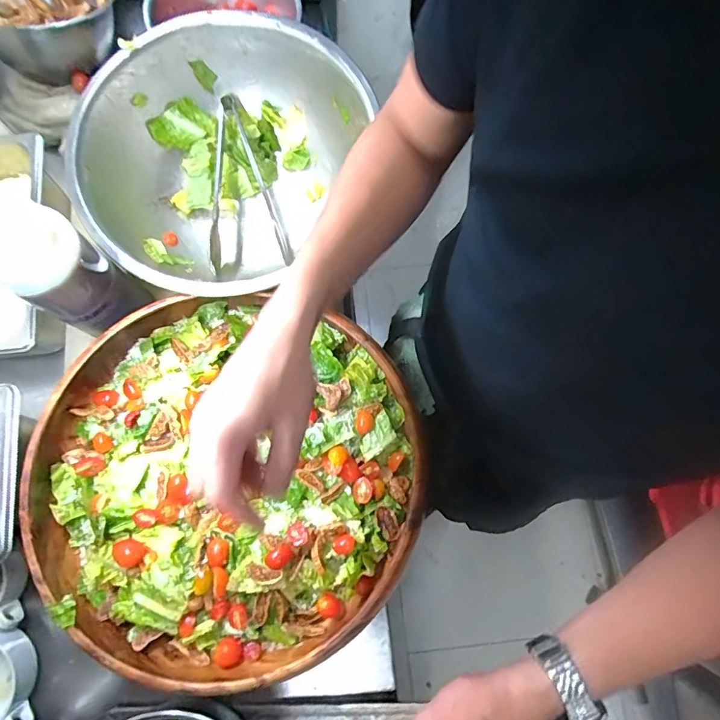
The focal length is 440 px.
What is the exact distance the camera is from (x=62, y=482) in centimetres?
45.7

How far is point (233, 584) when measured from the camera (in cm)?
42.1

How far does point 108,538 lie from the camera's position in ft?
1.424

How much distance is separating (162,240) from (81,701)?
54.9 centimetres

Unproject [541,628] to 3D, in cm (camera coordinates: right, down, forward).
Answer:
(53.2, 78.5, 128.6)

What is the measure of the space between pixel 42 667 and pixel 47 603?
8.10 inches

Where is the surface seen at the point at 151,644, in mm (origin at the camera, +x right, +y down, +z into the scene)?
(-204, 278, 429)

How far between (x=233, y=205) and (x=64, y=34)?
298mm

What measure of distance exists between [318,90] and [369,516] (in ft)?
1.630

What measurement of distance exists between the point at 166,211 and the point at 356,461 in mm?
400

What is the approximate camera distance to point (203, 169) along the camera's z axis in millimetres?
566

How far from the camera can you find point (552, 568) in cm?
133.6

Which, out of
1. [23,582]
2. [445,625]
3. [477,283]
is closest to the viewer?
[477,283]

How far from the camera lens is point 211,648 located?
0.435m

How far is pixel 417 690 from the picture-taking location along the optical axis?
123.9cm

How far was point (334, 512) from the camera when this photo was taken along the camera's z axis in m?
0.445

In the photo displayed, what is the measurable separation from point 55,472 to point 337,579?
0.311 meters

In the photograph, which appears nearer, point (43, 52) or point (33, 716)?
point (33, 716)

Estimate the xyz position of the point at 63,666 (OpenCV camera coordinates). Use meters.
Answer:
(-0.348, 0.358, 0.514)

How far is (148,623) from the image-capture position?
1.377 ft

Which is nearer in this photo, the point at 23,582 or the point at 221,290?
the point at 221,290

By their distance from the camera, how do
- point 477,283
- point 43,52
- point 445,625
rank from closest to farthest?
point 477,283
point 43,52
point 445,625
